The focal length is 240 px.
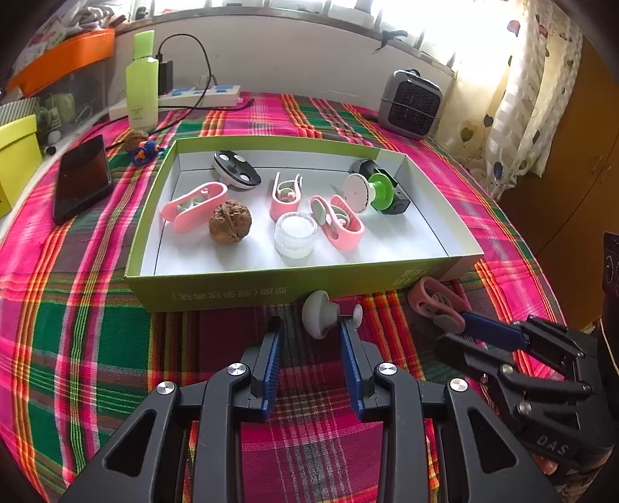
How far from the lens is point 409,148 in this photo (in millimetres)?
362

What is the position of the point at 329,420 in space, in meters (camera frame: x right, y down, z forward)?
(0.010, 0.080, 0.102)

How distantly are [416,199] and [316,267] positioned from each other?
0.18 m

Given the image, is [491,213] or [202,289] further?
[491,213]

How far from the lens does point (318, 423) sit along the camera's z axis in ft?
0.33

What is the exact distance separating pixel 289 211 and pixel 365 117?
387mm

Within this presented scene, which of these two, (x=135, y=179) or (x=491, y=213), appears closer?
(x=135, y=179)

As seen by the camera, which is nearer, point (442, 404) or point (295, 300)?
point (442, 404)

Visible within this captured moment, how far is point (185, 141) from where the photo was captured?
169 mm

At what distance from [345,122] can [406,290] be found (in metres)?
0.34

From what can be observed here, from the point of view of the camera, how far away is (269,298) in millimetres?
126

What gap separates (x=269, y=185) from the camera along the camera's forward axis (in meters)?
0.20

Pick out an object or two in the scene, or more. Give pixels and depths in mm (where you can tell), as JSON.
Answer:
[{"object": "grey mushroom-shaped knob", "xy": [321, 315], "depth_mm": 120}, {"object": "plaid cloth", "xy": [77, 348]}, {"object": "shallow green cardboard box", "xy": [271, 288], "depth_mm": 118}]

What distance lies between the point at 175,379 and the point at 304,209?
153mm

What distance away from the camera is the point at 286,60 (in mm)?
415

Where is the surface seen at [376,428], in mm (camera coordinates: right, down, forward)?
(36, 89, 103)

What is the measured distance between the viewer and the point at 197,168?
19.3 centimetres

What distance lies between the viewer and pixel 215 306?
4.74 inches
